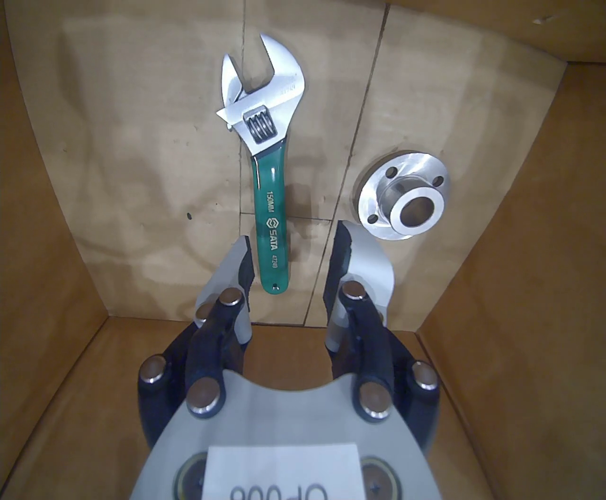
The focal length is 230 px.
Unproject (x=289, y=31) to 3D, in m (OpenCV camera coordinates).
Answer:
(-0.002, -0.098, 0.102)

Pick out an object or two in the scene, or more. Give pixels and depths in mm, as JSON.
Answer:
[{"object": "box walls", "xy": [512, 245], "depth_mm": 141}, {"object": "round metal flange", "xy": [402, 195], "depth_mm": 123}, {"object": "green-handled adjustable wrench", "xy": [267, 188], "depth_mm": 132}]

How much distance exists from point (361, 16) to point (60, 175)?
0.18 meters

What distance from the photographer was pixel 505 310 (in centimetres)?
14.0

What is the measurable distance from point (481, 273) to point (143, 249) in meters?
0.25

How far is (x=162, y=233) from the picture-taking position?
0.497 feet

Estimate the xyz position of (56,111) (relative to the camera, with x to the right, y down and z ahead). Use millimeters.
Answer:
(-125, -68, 109)

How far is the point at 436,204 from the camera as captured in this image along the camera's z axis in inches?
5.05

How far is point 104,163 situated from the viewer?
12.6 centimetres

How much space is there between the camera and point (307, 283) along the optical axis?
0.18m

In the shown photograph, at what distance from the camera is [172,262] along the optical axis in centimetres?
16.4

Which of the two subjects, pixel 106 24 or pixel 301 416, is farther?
pixel 106 24

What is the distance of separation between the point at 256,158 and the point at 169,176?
0.06 metres

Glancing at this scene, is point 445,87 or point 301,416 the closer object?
point 301,416

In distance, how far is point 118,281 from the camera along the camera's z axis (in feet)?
0.56

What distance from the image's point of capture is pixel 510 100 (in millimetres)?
118

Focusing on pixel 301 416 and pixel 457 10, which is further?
pixel 457 10

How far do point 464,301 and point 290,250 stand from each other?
14.6 centimetres
